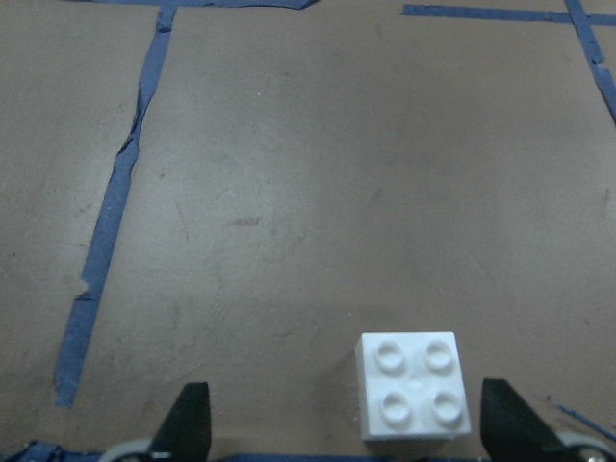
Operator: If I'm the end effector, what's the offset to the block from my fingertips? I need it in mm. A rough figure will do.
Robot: right 21 / up 13 / back 13
